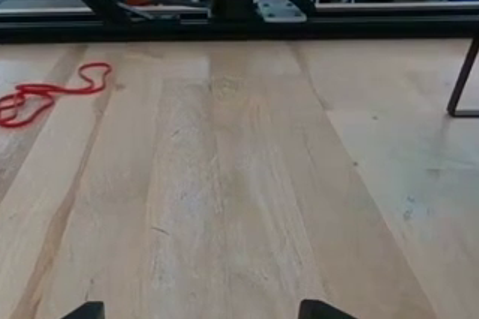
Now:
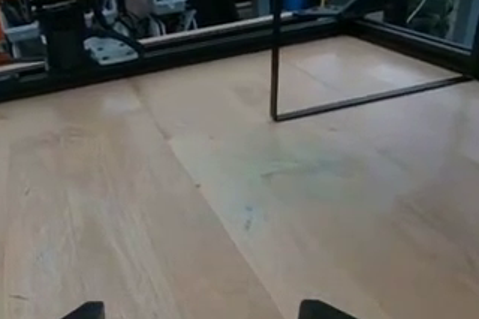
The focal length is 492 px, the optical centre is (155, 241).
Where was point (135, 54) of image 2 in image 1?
[303, 17]
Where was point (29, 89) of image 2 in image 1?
[187, 32]
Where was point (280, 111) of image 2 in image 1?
[460, 107]
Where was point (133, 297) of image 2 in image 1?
[276, 258]
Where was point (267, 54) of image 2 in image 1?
[452, 43]
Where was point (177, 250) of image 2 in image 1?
[326, 223]
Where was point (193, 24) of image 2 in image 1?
[351, 0]
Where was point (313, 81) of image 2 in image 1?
out of view
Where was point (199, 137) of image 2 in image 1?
[362, 115]
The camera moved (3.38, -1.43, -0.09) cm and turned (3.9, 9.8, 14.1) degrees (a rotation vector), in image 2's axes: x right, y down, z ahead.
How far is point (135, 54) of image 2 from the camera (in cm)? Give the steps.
In image 1: (303, 17)
Lens distortion: small
Without the rotation = (303, 17) rotated by (-3.9, -9.8, -14.1) degrees = (162, 44)
Disparity in x = 162 − 135 = 27 px
Pixels from centre = 162 − 155 = 7 px
Depth = (focal length × move right − pixels from centre × move ahead) / disparity = (492 × 3.38 − 7 × (-0.09)) / 27 = (1662.96 − (-0.63)) / 27 = 1663.59 / 27 = 61.6 cm
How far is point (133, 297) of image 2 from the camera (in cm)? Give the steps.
In image 1: (276, 258)
Lens distortion: small
Without the rotation = (276, 258) rotated by (-3.9, -9.8, -14.1) degrees = (195, 271)
Disparity in x = 195 − 133 = 62 px
Pixels from centre = 195 − 155 = 40 px
Depth = (focal length × move right − pixels from centre × move ahead) / disparity = (492 × 3.38 − 40 × (-0.09)) / 62 = (1662.96 − (-3.6)) / 62 = 1666.56 / 62 = 26.9 cm
